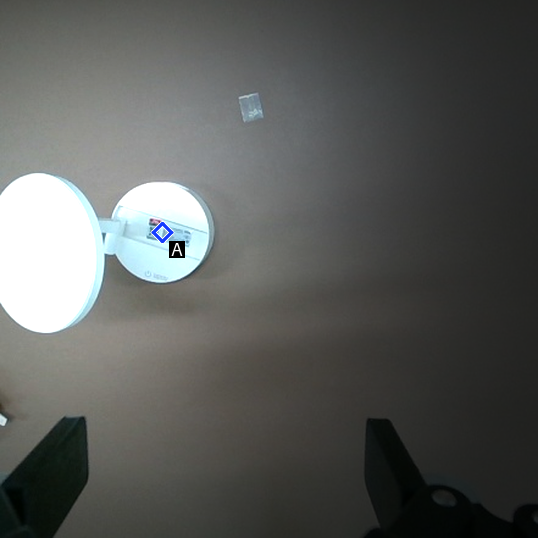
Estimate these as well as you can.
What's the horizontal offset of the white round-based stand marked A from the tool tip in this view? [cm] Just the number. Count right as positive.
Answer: -10.1
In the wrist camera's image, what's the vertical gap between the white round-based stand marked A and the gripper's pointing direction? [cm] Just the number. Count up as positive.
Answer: +4.9
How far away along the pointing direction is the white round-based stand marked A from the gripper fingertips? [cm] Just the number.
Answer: 39.3
